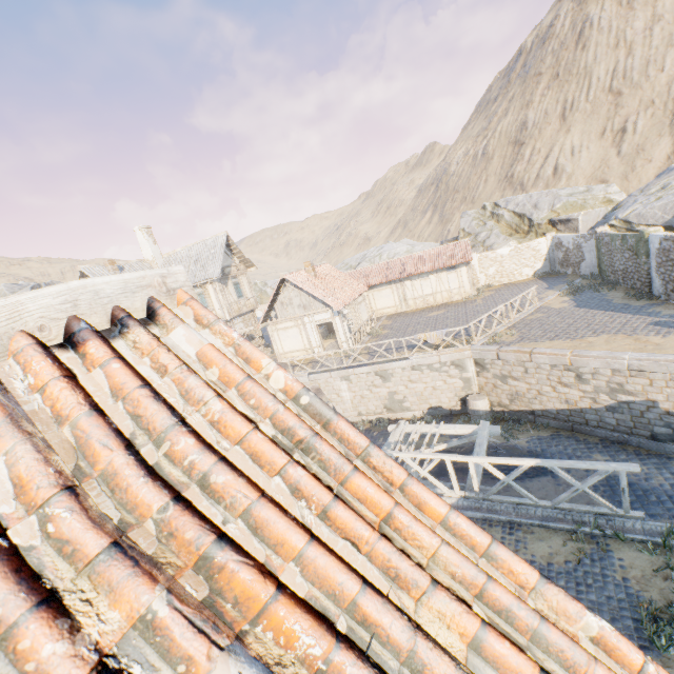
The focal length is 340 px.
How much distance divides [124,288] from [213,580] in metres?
1.36

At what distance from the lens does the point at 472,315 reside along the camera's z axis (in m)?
22.3

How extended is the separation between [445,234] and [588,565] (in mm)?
61765

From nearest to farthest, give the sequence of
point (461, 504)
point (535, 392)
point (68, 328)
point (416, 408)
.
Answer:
1. point (68, 328)
2. point (461, 504)
3. point (535, 392)
4. point (416, 408)

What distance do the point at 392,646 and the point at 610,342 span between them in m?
15.8

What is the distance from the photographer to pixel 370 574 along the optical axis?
1195mm

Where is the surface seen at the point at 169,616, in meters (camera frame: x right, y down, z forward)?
(-0.43, 0.71, 0.85)

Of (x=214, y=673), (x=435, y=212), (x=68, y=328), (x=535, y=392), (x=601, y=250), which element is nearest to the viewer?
(x=214, y=673)

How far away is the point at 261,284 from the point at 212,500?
56023 mm

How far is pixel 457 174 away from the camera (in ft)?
229

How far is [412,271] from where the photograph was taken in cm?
2817

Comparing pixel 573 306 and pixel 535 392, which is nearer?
pixel 535 392

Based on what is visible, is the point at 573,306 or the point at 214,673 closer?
the point at 214,673

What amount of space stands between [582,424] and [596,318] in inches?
216

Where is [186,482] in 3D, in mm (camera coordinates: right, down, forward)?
(-527, 512, 1183)

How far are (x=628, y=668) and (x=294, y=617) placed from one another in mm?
1366

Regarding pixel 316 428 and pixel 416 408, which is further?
pixel 416 408

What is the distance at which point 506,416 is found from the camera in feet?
52.2

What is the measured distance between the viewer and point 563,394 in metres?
13.6

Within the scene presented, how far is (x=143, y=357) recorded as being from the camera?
1506 millimetres

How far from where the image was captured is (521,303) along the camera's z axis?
21.7 meters

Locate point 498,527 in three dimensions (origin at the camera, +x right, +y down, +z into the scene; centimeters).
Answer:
(322, 378, 670)

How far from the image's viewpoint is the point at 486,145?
6462 centimetres
